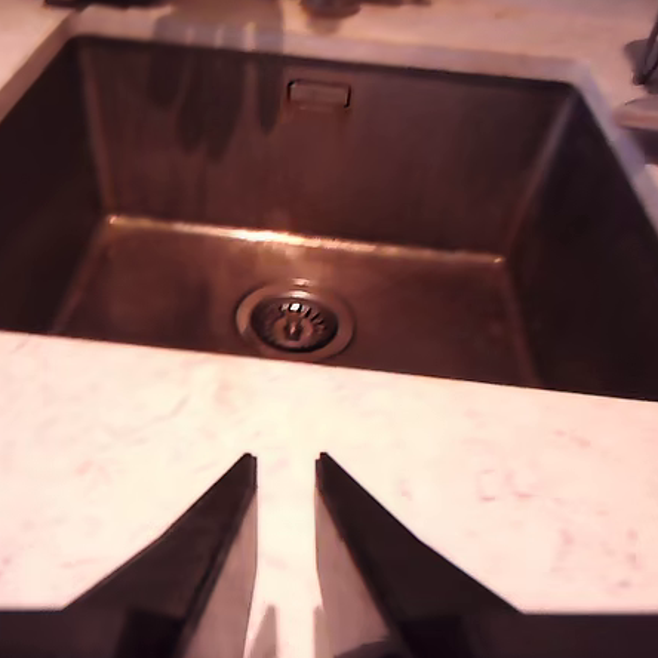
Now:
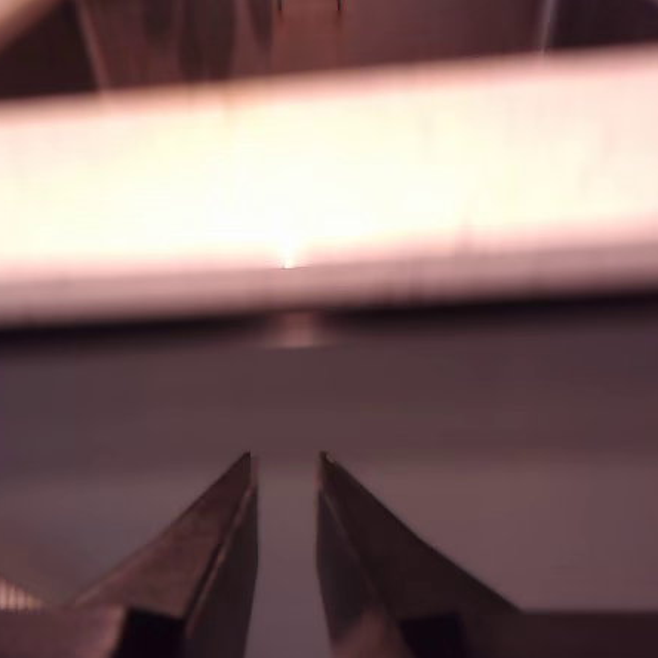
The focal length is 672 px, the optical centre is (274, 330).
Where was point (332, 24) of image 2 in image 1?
[337, 120]
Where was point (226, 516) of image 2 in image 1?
on the gripper
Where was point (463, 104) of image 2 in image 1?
[445, 444]
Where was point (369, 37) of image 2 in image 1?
[371, 139]
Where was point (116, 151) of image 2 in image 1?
[115, 447]
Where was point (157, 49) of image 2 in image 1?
[158, 110]
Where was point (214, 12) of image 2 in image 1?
[221, 87]
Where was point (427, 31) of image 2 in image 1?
[428, 144]
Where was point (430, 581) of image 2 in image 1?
on the gripper
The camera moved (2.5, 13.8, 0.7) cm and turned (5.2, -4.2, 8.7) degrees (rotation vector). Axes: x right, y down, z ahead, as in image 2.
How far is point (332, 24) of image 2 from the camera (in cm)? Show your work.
In image 1: (337, 120)
Lens distortion: small
Corrected for the turn = (337, 120) rotated by (-5.2, 4.2, -8.7) degrees = (357, 173)
Parallax in y = 173 − 24 = 149 px
Pixels from centre = 173 − 330 = -157 px
Depth = (focal length × move down − pixels from centre × move ahead) / parallax = (672 × 13.8 − (-157) × 0.7) / 149 = (9273.6 − (-109.9)) / 149 = 9383.5 / 149 = 63.0 cm
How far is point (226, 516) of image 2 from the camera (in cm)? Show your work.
In image 1: it moves with the camera, so can't triangulate
Estimated depth ≈ 10.2 cm
